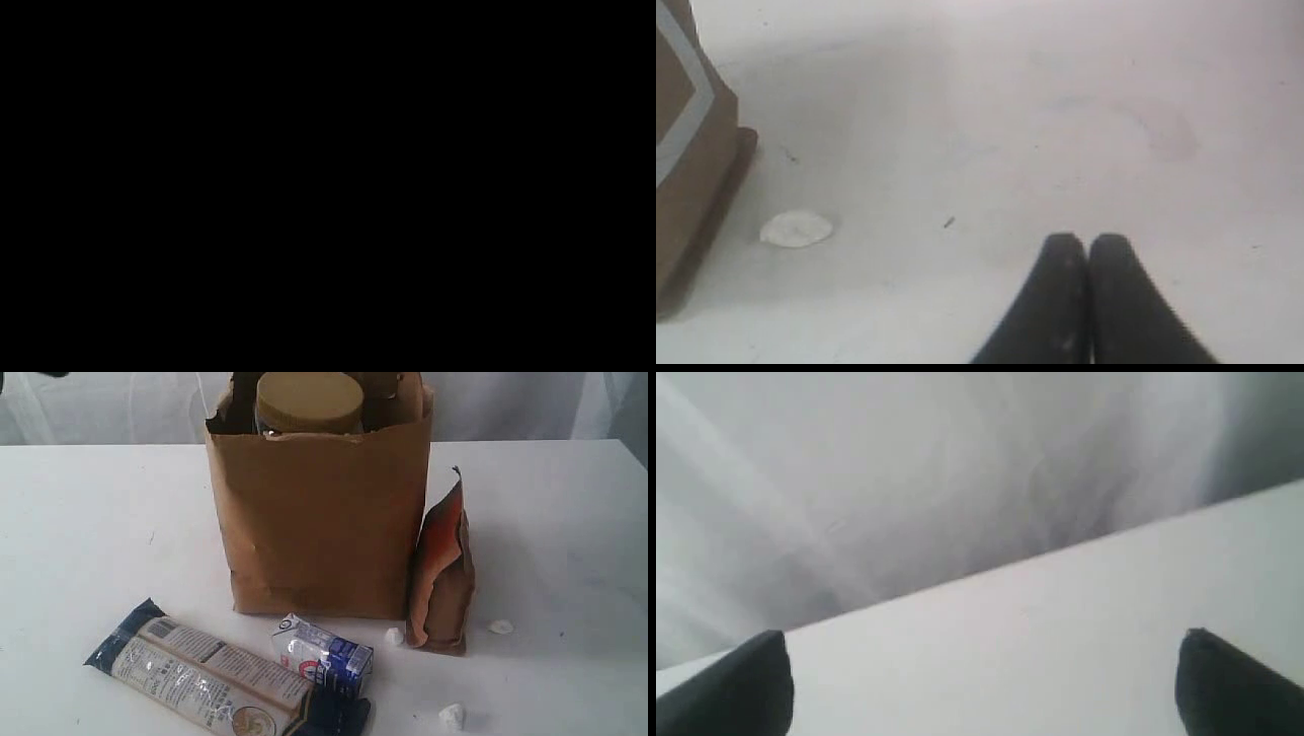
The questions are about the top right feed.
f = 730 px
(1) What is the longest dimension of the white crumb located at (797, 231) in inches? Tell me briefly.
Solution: Roughly 1.4 inches.
